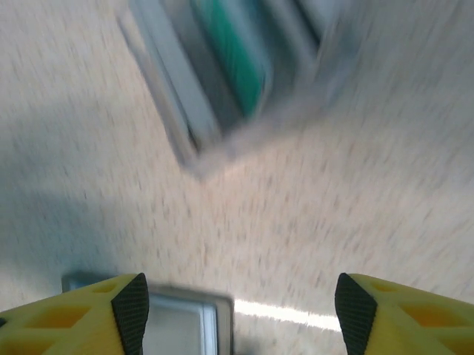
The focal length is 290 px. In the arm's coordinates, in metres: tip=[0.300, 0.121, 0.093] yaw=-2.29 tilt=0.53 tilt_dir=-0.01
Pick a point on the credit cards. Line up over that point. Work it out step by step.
Credit cards: at (233, 59)
Where the gripper would land: (296, 225)
Error right in the picture ~ -0.022 m
Error up in the picture ~ 0.090 m
Picture right, in the arm's axes = (cos(yaw), sin(yaw)) = (cos(-2.29), sin(-2.29)) = (-0.659, -0.752)
Picture up, in the arm's axes = (-sin(yaw), cos(yaw)) = (0.752, -0.659)
Move = error right * picture right + error up * picture up = -0.022 * (-0.659, -0.752) + 0.090 * (0.752, -0.659) = (0.082, -0.043) m
Target = tip + move = (0.300, 0.121) + (0.082, -0.043) = (0.382, 0.078) m
Length of the move = sqrt(0.082**2 + (-0.043)**2) = 0.093 m
Lined up before moving (within 0.02 m)? 0.093 >= 0.02, so no
